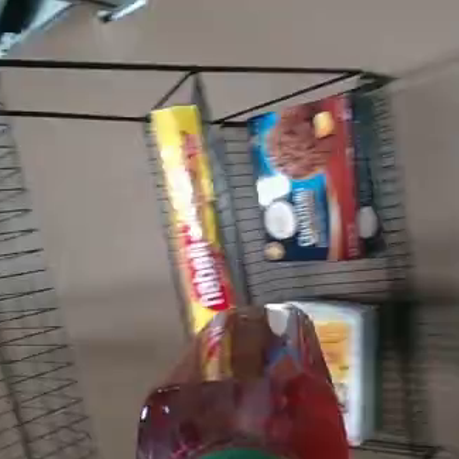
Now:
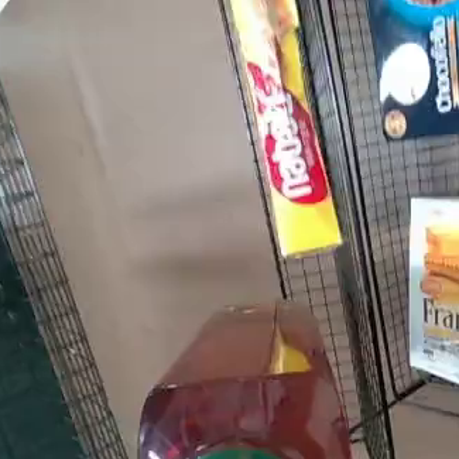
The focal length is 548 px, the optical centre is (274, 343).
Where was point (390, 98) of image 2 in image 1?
[268, 235]
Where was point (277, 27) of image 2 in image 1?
[199, 202]
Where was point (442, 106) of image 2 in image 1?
[302, 243]
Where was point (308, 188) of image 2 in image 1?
[218, 300]
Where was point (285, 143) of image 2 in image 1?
[204, 272]
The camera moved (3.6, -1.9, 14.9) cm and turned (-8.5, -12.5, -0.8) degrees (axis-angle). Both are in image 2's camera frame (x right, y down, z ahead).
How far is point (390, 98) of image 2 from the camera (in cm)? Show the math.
In image 1: (268, 235)
Lens distortion: small
Corrected for the turn = (268, 235) rotated by (8.5, 12.5, 0.8) degrees = (394, 144)
Shift in y = 144 - 98 = 46 px
Pixels from centre = 144 - 343 = -199 px
Depth = (focal length * move down - pixels from centre * move ahead) / shift = (548 * (-1.9) - (-199) * 14.9) / 46 = (-1041.2 - (-2965.1)) / 46 = 1923.9 / 46 = 41.8 cm
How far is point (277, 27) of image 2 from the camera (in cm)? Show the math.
In image 1: (199, 202)
Lens distortion: small
Corrected for the turn = (199, 202) rotated by (8.5, 12.5, 0.8) degrees = (321, 112)
Shift in y = 112 - 27 = 85 px
Pixels from centre = 112 - 343 = -231 px
Depth = (focal length * move down - pixels from centre * move ahead) / shift = (548 * (-1.9) - (-231) * 14.9) / 85 = (-1041.2 - (-3441.9)) / 85 = 2400.7 / 85 = 28.2 cm
